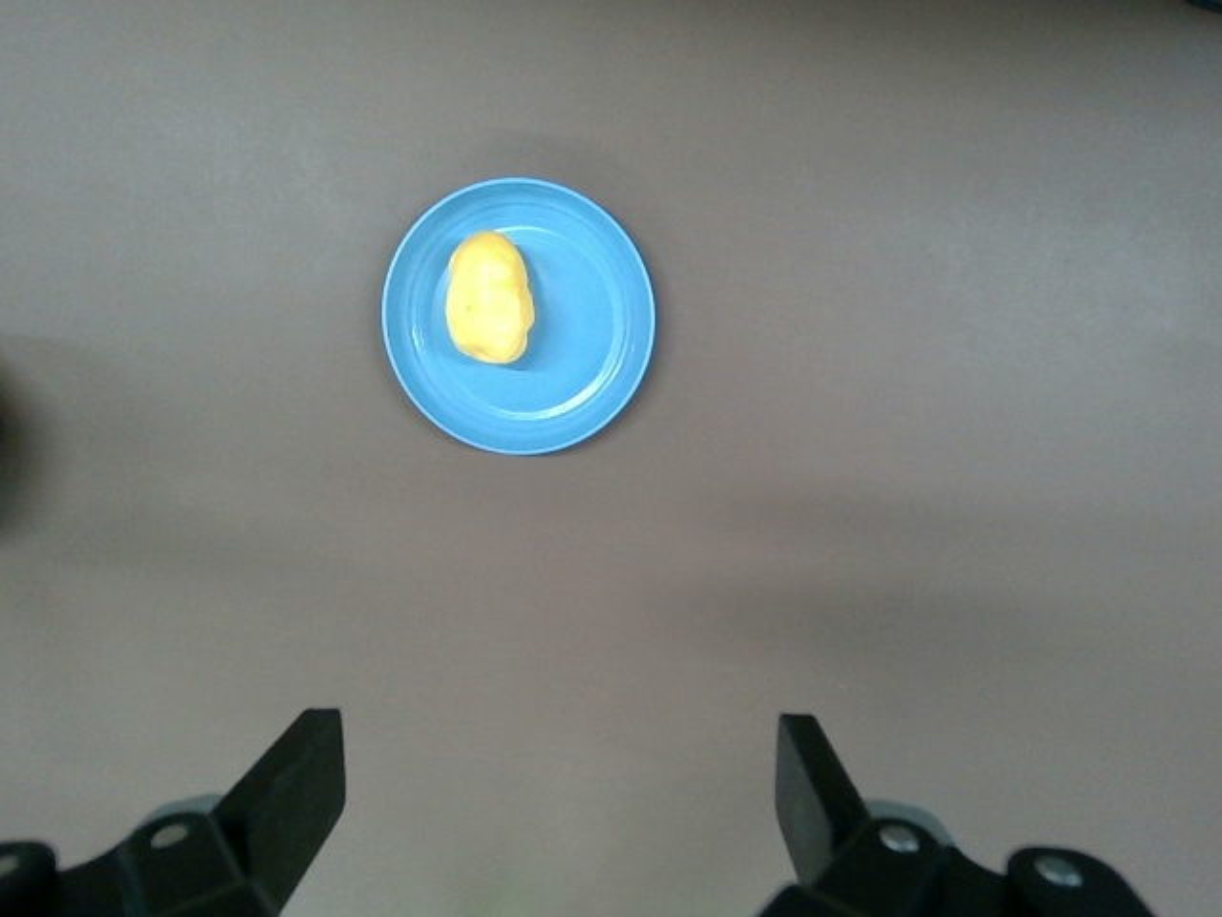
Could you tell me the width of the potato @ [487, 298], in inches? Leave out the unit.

2.3

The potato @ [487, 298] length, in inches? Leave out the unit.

3.5

